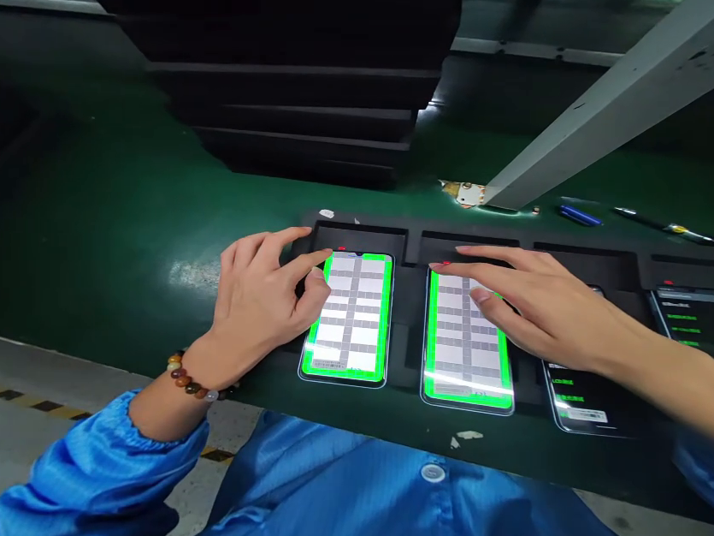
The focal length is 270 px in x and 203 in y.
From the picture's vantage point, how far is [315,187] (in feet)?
1.070

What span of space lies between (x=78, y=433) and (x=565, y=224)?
54.6cm

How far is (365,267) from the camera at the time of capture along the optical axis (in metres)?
0.285

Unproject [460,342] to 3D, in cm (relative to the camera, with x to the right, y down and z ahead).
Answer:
(9.5, 9.1, 25.5)

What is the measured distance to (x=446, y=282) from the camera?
284mm

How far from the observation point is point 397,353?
0.835 ft

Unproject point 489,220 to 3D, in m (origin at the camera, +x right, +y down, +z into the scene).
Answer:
(0.151, -0.072, 0.315)

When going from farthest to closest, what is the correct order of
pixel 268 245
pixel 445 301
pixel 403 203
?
pixel 403 203, pixel 445 301, pixel 268 245

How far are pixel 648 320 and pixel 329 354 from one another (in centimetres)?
33.0

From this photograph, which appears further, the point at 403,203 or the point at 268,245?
the point at 403,203

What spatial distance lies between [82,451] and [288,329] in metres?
0.198

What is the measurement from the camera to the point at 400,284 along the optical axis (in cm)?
28.6

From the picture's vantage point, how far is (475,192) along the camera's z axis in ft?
1.123

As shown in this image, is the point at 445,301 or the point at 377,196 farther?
the point at 377,196

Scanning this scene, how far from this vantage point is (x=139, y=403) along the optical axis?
0.216 metres

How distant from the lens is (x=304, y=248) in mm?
285

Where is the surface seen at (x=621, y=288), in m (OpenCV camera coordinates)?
(0.284, 0.028, 0.304)

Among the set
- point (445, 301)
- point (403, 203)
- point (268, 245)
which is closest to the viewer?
point (268, 245)

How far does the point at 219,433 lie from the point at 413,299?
47.20 inches

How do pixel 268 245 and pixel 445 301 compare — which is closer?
pixel 268 245

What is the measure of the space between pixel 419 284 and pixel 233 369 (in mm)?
203

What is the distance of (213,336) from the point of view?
0.221 metres

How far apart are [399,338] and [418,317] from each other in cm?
3.3
